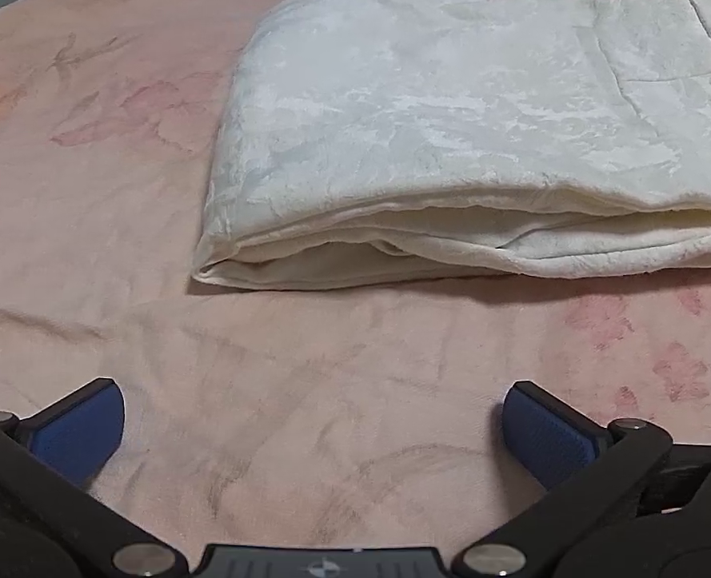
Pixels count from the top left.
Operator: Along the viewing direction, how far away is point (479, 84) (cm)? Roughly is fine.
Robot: Somewhere near 25 cm.
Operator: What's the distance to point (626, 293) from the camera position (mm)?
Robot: It's about 178 mm away.
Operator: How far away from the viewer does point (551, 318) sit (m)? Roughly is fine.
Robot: About 0.17 m.
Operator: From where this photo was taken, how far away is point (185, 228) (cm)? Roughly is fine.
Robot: 21 cm.
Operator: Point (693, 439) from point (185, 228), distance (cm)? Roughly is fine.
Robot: Best guess: 18 cm.
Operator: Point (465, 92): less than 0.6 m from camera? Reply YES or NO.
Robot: YES
